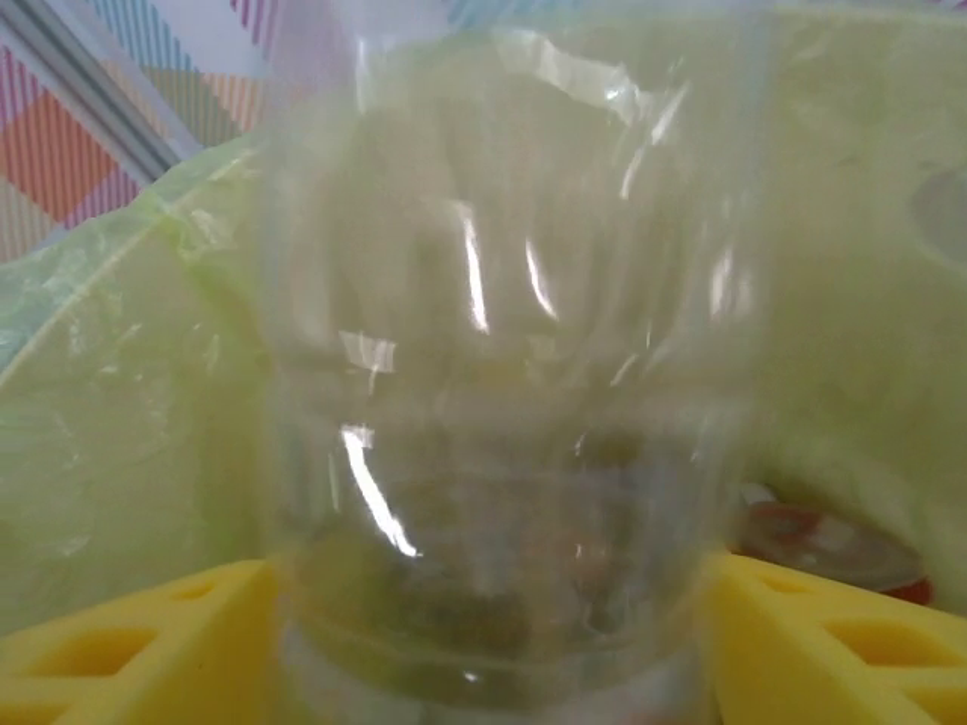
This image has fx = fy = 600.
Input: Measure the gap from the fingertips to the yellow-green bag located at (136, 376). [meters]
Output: 0.108 meters
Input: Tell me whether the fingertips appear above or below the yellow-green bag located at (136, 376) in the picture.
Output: below
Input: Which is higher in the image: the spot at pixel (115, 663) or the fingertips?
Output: the fingertips
